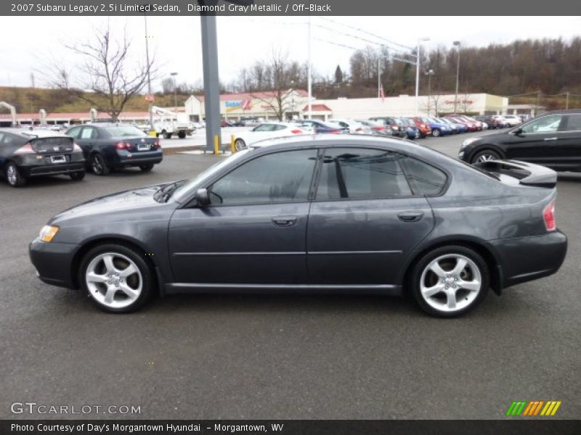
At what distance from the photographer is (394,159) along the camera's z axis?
3.77 metres

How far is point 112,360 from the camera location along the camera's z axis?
3.15m

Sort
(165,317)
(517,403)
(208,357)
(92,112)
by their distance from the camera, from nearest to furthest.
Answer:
(517,403) → (208,357) → (165,317) → (92,112)

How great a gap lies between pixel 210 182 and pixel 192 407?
1.85m

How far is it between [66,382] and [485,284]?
10.5ft

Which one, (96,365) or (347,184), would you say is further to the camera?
(347,184)

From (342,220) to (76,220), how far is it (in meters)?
2.29

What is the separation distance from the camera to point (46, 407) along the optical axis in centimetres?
266

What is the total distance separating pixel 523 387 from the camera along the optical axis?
279cm

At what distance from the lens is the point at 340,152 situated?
3.79 metres

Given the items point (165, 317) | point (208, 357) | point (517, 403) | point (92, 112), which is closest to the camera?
point (517, 403)

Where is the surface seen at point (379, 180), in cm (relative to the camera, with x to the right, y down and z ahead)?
(74, -31, 372)

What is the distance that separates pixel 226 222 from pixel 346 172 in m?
1.08

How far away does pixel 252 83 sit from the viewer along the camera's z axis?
73.9 metres

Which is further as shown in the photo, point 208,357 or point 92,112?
point 92,112

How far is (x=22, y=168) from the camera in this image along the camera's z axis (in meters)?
10.8

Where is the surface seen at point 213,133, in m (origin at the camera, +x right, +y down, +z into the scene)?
(-3.59, -3.96, 20.83)

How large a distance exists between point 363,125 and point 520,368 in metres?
22.7

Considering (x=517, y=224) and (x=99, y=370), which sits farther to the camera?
(x=517, y=224)

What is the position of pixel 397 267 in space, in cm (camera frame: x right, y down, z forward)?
(87, 41, 363)

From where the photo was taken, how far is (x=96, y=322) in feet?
12.2

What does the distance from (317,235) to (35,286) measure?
305 centimetres

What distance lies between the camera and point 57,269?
12.7 ft
